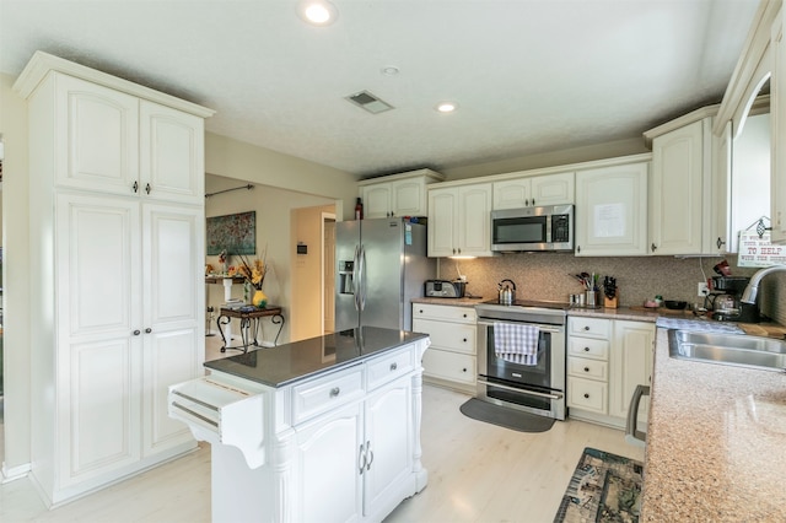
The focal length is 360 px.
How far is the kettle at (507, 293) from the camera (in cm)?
374.8
